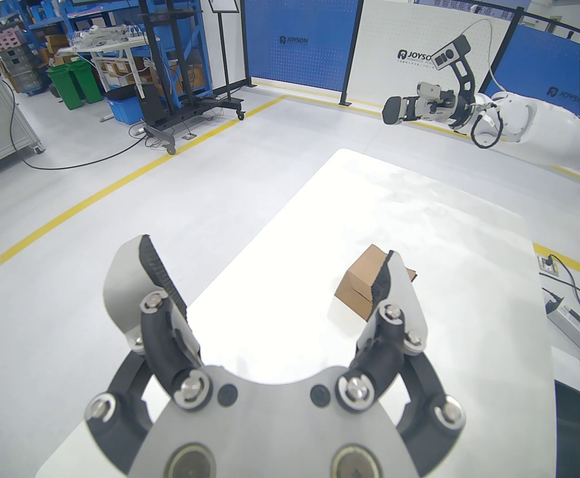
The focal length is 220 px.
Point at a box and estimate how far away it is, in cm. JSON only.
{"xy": [353, 291], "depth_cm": 34.2}
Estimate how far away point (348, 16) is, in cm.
222.7
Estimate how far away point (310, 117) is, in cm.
253.4
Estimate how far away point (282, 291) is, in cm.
38.5
